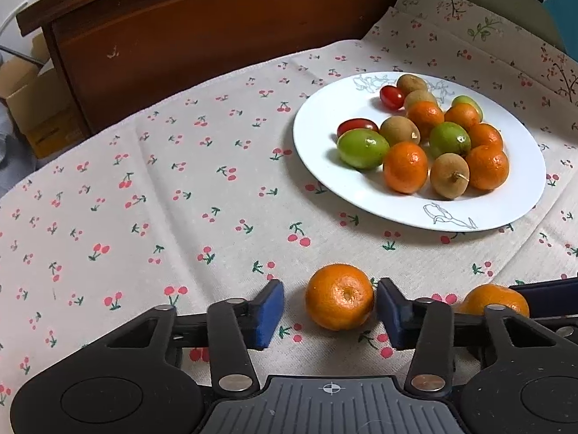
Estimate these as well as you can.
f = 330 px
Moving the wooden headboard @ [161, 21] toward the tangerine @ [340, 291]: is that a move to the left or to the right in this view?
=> right
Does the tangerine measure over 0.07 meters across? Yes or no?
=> no
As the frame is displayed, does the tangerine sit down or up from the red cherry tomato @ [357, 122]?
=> down
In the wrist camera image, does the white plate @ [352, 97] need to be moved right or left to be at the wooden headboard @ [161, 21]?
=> left
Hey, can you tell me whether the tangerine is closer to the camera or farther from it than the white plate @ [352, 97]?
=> closer
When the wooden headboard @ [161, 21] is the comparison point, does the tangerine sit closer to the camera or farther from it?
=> closer
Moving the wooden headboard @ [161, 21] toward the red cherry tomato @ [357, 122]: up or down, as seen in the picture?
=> down
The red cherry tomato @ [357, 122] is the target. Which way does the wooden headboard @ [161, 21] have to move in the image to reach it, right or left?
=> right
